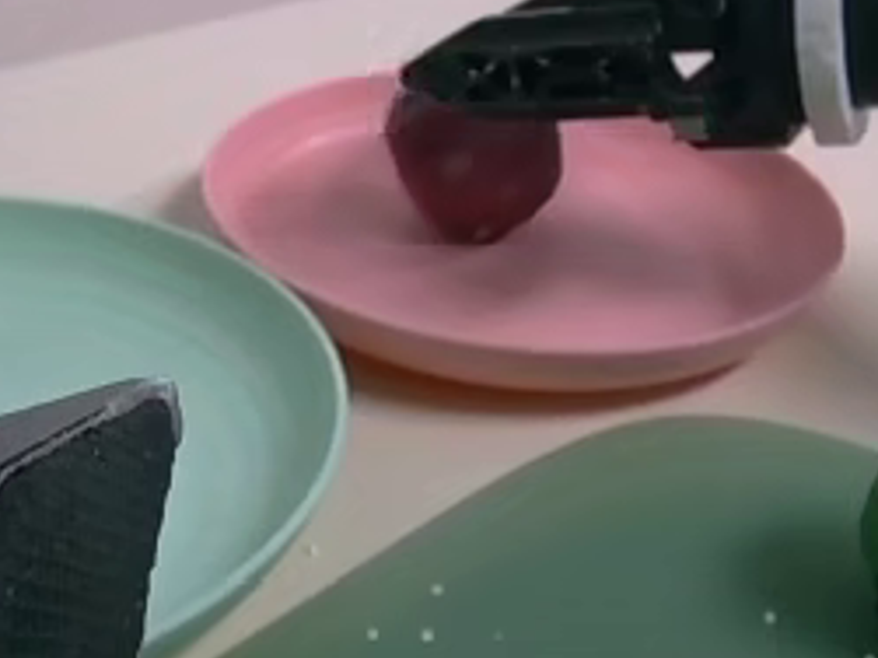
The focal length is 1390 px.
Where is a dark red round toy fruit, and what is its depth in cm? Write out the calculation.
Position in the image: (477, 176)
Edges: (392, 156), (552, 194)
Size in pixels = √((552 − 392)² + (194 − 156)²) = 164 px
Actual size ≈ 4.8 cm
Depth = focal length × actual size ÷ size in pixels = 1390 × 4.8 ÷ 164 = 40.7 cm
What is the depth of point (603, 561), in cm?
29.7
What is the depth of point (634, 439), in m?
0.34
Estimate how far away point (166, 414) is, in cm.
9.4
